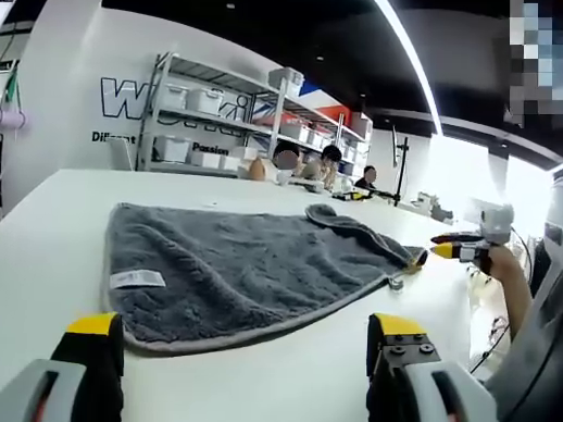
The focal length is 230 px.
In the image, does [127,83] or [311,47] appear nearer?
[127,83]

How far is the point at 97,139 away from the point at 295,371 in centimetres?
267.9

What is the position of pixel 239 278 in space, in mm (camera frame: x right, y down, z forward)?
(-42, 70, 227)

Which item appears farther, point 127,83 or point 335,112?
point 335,112

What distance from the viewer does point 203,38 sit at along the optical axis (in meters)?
2.224

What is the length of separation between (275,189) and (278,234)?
2.494ft

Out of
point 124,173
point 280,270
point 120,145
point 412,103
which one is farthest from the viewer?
point 412,103

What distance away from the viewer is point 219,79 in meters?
2.360

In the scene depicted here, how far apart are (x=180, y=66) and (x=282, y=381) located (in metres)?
2.652

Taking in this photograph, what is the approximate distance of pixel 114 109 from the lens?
180.2 cm

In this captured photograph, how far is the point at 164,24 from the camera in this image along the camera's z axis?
5.921 feet

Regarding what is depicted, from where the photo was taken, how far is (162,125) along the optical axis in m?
2.266

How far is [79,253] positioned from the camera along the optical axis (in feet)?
0.599

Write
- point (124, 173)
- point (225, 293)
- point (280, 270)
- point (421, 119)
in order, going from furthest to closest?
point (421, 119)
point (124, 173)
point (280, 270)
point (225, 293)

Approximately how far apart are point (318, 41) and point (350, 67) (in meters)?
0.920

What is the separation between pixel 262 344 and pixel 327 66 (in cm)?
418.8

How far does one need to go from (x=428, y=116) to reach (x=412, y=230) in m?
5.393

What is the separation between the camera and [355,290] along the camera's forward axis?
25.4 cm

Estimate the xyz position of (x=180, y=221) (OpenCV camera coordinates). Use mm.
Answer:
(-162, 17, 346)

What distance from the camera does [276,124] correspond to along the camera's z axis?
268.6 centimetres

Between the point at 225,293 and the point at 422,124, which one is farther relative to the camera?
the point at 422,124

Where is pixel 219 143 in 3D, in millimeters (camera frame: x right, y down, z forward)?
(-821, -912, 2897)

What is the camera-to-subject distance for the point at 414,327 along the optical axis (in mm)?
87
